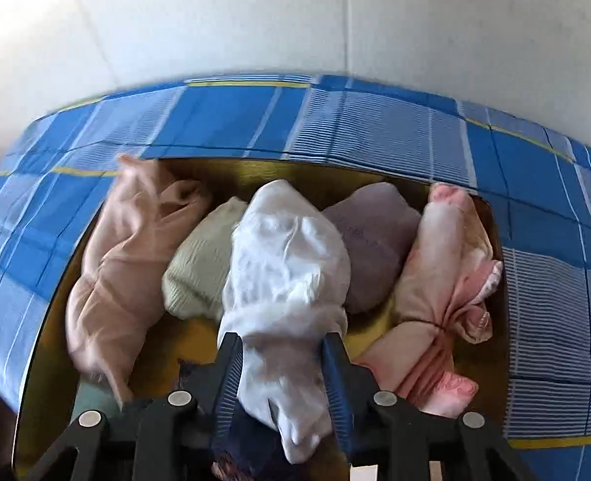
1. What is the distance between the camera and pixel 372,456 in millimeters? Roughly is fine.
58
2. How far away from the viewer does the yellow tray located at 42,360 sit in millimeters? Roughly is fine.
145
3. What's the distance from my viewpoint to pixel 254,320 in millimeters? Roughly is fine.
119
4. Please report the distance between the lens and pixel 320,236. I need it in millimeters. Roughly is fine.
134
5. Is it pixel 494,178 or pixel 65,380 that's closer to the camera?
pixel 65,380
6. Give me the range from the camera to pixel 215,35. I need it in millimeters. Roughly is fine.
342
7. How far does pixel 103,78 lie from the point of view of this shot in millimeters? Roughly is fine.
420
